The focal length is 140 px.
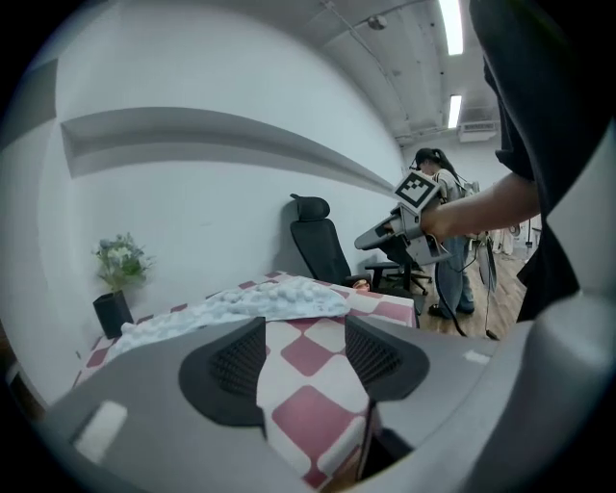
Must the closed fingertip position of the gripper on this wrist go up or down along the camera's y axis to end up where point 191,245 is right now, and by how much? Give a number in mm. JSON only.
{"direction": "up", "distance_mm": 55}

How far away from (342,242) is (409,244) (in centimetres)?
104.4

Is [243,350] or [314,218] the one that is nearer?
[243,350]

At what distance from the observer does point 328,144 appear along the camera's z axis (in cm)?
88.6

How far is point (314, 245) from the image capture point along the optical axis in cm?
76.6

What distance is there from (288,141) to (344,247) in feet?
3.127

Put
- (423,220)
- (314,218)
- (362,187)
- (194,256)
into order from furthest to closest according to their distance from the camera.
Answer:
(362,187) → (314,218) → (194,256) → (423,220)

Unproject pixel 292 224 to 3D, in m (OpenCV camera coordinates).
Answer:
(-0.074, -0.098, 0.682)

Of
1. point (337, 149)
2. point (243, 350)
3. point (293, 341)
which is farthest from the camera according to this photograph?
point (337, 149)

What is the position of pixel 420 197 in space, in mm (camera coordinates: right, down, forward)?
(182, -77, 194)

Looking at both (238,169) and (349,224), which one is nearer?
(238,169)

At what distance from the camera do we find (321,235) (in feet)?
2.868

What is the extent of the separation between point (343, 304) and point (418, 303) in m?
1.457

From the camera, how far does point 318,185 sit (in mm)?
1045

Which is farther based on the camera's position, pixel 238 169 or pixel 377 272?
pixel 377 272

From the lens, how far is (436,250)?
0.194 metres

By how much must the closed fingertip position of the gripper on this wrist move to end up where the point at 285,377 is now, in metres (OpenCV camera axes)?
(-0.042, 0.150, 0.065)

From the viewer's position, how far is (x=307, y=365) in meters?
0.197

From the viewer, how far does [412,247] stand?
22.0cm

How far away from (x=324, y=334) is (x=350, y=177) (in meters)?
1.505

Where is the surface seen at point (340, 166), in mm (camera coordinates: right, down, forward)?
(306, -748, 1249)

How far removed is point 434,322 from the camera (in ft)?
3.104

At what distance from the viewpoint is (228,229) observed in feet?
2.029

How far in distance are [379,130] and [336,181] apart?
1.844 metres

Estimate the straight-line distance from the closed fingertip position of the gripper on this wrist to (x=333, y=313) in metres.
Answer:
0.241

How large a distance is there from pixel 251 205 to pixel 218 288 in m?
0.431

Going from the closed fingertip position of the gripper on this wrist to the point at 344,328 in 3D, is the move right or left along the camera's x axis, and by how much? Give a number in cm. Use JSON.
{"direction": "right", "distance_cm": 6.8}
